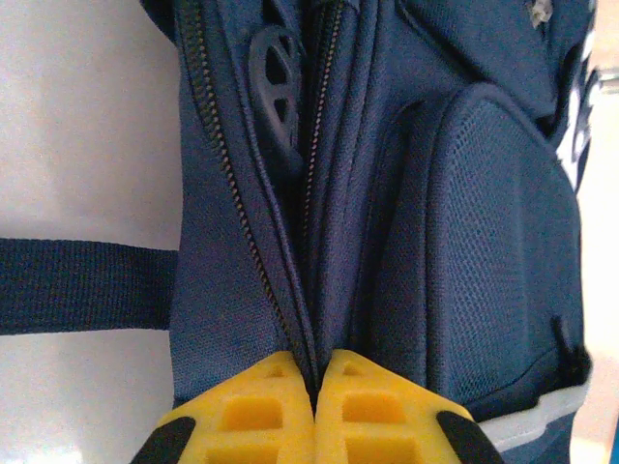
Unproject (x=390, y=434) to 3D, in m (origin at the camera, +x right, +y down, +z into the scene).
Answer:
(0.012, 0.031, 0.059)

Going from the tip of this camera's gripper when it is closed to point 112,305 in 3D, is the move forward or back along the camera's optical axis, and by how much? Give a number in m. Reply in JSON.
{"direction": "forward", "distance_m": 0.027}

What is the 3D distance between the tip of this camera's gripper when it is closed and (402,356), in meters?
0.024

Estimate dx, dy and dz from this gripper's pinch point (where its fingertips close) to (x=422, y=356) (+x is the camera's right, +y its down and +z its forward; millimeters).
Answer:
(28, -2, 7)

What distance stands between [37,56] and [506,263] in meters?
0.161

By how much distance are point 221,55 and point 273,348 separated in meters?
0.066

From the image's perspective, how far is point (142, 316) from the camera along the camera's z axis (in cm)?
12.6

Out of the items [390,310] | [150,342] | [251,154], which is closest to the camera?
[251,154]

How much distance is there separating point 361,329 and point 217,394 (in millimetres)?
48

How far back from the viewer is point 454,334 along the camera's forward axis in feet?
0.360

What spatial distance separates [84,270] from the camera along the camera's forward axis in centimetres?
11.6

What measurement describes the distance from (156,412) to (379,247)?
115 mm

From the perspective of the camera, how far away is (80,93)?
0.118m

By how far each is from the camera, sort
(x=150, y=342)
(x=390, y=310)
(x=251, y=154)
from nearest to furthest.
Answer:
(x=251, y=154), (x=390, y=310), (x=150, y=342)

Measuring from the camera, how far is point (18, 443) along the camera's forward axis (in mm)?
120

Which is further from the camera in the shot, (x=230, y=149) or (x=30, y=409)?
(x=30, y=409)

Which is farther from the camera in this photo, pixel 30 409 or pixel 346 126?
pixel 30 409

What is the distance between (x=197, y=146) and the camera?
92 millimetres

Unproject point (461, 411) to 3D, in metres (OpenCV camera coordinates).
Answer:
(0.026, 0.031, 0.064)

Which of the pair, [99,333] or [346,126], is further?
[99,333]

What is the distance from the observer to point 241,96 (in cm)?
7.5

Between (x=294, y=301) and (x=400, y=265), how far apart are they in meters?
0.037

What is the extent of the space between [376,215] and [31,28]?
0.111 m

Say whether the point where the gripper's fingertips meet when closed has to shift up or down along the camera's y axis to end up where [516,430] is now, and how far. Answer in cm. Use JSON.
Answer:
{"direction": "down", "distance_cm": 2.7}

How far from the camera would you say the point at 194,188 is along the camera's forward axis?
0.098m

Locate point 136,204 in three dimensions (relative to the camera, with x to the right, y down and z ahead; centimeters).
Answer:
(-6.1, -1.0, 13.4)

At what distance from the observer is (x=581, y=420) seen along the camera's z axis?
55.1 cm
